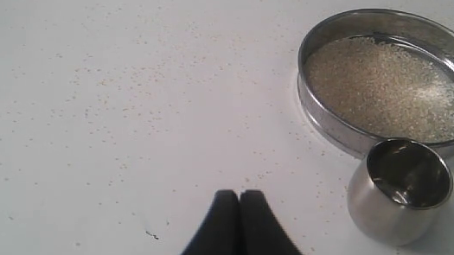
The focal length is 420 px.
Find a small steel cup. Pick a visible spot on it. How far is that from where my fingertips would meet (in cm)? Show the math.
Where the fingertips would meet: pixel (238, 221), depth ≈ 12.0 cm
Small steel cup: pixel (401, 183), depth ≈ 38.9 cm
Forward = object depth − fingertip depth = 38.9 − 12.0 = 26.9 cm
Right of the fingertips ≈ 15.2 cm
Down from the fingertips ≈ 3.7 cm
Total distance = √(forward² + right² + down²) = √(26.9² + 15.2² + 3.7²) = 31.1 cm
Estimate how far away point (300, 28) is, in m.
0.571
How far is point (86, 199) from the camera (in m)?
0.396
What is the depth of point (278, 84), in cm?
50.1
